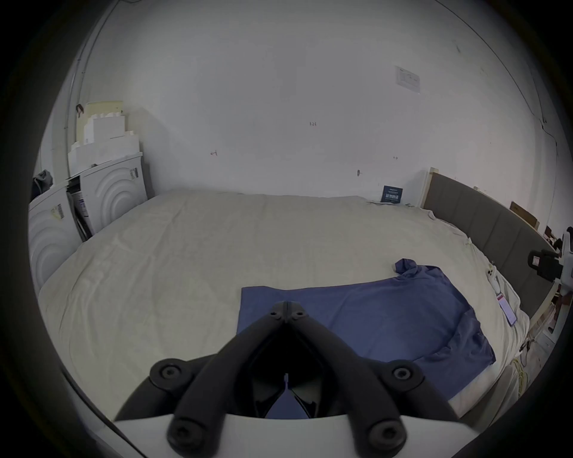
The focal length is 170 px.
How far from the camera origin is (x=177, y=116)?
85.6 centimetres

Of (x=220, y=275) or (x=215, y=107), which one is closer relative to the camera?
(x=220, y=275)

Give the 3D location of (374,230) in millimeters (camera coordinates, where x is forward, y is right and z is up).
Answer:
(674, 383, -2)

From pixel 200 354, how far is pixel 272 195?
2.950 feet

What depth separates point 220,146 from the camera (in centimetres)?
97.7

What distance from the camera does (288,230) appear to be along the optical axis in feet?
2.087

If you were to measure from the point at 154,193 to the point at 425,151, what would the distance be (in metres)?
2.198

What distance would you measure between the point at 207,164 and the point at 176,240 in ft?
2.366

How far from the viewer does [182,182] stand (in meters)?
1.094

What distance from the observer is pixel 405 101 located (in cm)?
74.7

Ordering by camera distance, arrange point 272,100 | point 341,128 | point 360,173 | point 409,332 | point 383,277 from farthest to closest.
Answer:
1. point 360,173
2. point 341,128
3. point 272,100
4. point 383,277
5. point 409,332

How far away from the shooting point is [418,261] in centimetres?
48.6

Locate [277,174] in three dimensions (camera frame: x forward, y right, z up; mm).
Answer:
(1064, -61, 357)

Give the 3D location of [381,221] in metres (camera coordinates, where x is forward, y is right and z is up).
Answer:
(0.749, 0.466, 0.037)

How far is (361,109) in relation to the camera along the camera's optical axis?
2.723ft

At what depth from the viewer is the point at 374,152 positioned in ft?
3.159

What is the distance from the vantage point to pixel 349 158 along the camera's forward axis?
3.265 ft

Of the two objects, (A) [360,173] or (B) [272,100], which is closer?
(B) [272,100]

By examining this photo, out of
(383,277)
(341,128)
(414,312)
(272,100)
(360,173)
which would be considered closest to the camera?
(414,312)

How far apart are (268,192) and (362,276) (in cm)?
85.3

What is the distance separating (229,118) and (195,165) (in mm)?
404

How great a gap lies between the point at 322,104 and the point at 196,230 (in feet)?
3.234

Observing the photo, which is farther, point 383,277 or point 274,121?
point 274,121
